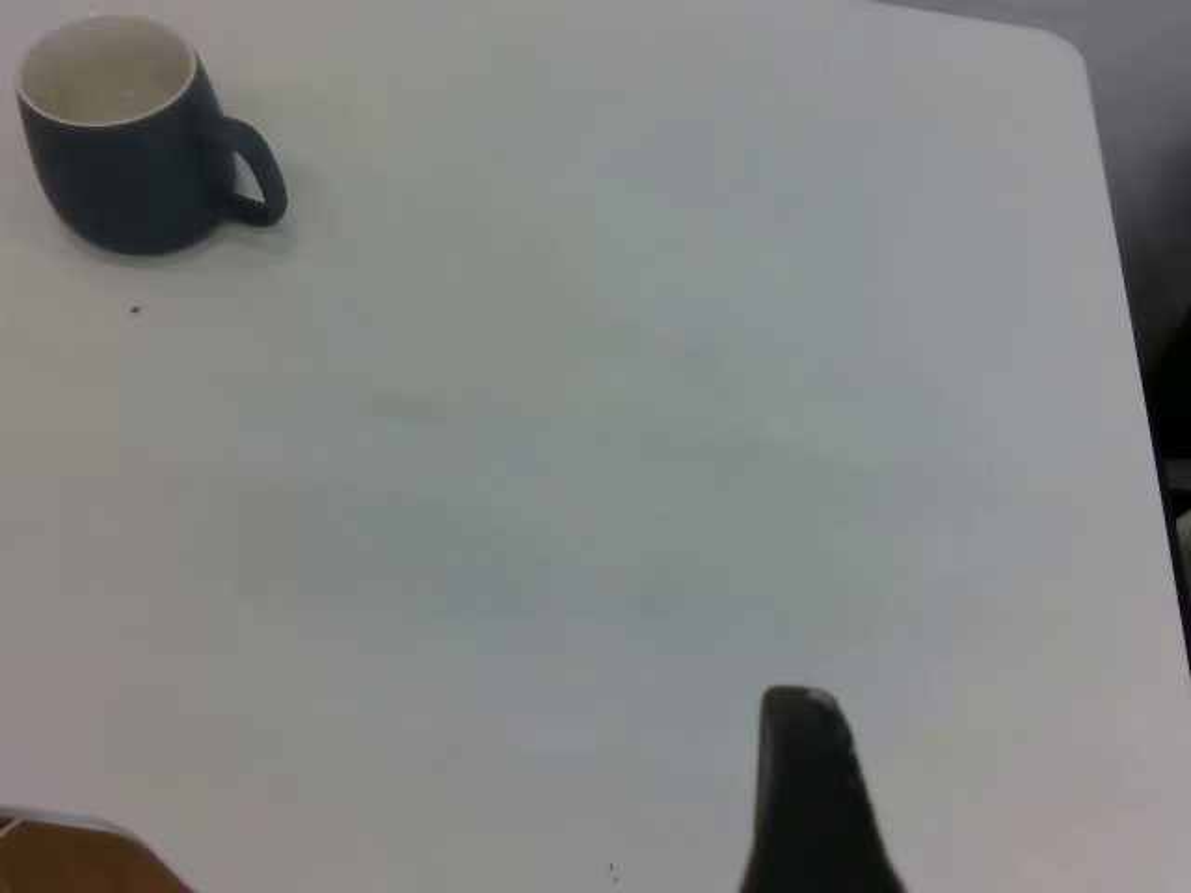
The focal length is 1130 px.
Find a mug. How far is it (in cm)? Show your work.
Position in the image: (131, 138)
Edges: (34, 160), (219, 110)
Apparent size = √((219 − 34)² + (160 − 110)²) = 192 px
Physical size ≈ 9.0 cm
Distance = focal length × physical size / apparent size = 1130 × 9.0 / 192 = 53.0 cm
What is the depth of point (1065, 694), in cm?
50.3
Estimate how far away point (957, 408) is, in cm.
57.7
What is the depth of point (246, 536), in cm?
51.1
